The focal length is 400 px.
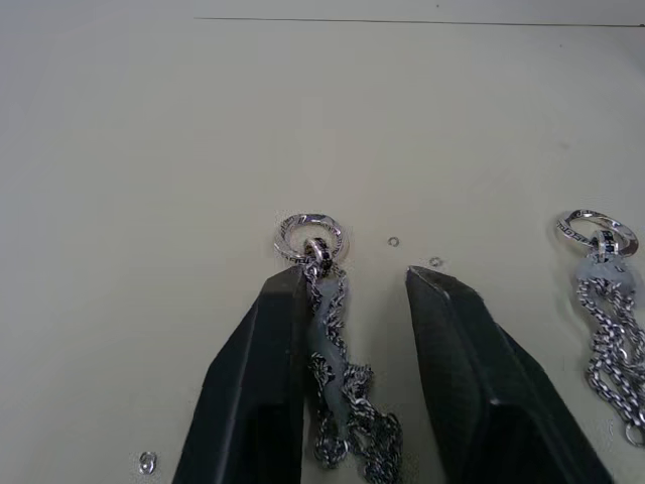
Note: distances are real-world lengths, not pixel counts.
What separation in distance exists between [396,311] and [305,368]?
0.028 m

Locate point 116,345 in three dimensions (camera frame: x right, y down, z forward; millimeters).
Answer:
(-48, 25, 92)

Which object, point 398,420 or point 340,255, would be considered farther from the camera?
point 340,255

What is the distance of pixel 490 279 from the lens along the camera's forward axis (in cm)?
10.4

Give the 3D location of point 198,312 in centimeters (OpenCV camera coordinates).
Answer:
(-3.1, 1.8, 9.8)

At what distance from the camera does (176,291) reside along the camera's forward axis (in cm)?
10.1

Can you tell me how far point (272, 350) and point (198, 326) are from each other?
3.8cm

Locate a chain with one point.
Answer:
[338, 337]

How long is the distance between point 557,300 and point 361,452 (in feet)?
0.203

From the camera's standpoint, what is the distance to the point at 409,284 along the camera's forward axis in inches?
3.90

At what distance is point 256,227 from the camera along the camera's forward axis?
11.6 centimetres

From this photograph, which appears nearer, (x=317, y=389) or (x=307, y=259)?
(x=317, y=389)

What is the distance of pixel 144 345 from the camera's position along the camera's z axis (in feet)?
0.302

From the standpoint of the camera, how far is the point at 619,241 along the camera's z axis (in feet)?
0.359

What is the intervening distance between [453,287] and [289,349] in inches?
1.41

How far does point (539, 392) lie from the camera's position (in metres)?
0.060

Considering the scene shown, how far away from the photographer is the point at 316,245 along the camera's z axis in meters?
0.108

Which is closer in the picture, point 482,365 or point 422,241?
point 482,365
